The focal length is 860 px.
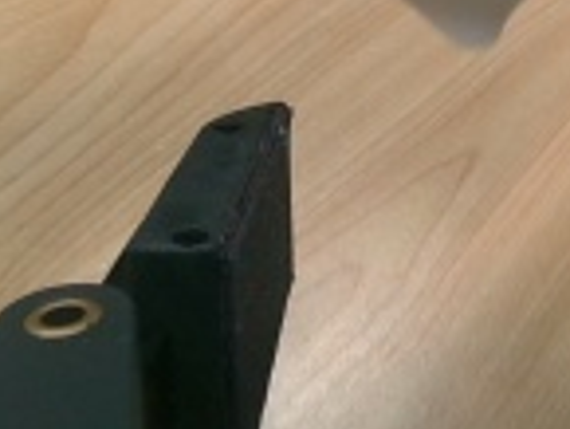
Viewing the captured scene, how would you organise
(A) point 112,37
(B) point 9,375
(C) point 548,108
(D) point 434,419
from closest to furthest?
(B) point 9,375, (D) point 434,419, (C) point 548,108, (A) point 112,37

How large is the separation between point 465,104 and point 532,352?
0.082 metres

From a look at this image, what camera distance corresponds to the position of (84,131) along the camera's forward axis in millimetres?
221

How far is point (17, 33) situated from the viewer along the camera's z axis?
0.838ft

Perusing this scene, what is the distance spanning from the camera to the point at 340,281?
18.2cm

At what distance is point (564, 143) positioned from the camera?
0.700 feet

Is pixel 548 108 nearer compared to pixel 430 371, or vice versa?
pixel 430 371

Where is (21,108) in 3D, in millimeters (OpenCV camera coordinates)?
(-67, -28, 229)

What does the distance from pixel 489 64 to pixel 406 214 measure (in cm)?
6.9

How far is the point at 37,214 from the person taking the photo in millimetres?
200

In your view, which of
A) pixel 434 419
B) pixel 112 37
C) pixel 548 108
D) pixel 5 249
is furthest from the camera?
pixel 112 37

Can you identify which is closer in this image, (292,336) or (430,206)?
(292,336)

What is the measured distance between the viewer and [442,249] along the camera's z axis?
188mm

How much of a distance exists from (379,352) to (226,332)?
10.1 cm

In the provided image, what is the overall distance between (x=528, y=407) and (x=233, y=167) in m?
0.098

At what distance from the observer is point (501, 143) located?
214 mm

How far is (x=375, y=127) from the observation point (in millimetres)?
220

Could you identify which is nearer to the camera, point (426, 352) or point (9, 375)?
point (9, 375)

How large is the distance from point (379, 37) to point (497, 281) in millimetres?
99

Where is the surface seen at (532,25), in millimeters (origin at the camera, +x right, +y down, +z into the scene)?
(77, -59, 255)

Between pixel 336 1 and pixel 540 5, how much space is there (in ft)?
0.218

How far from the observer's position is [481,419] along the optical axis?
15.7cm

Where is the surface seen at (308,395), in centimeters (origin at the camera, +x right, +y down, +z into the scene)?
(0.5, 3.3, 16.2)
